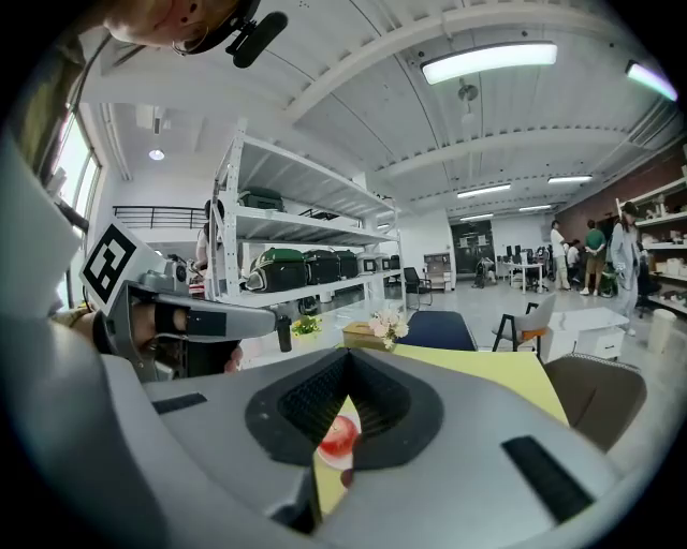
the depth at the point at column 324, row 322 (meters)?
1.47 m

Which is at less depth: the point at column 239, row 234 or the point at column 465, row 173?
The point at column 239, row 234

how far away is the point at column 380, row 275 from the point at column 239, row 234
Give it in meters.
1.31 m

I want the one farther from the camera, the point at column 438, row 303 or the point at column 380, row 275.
The point at column 438, row 303

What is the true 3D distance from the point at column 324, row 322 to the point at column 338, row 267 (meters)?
0.57 m

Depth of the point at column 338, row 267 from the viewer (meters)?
1.26 m

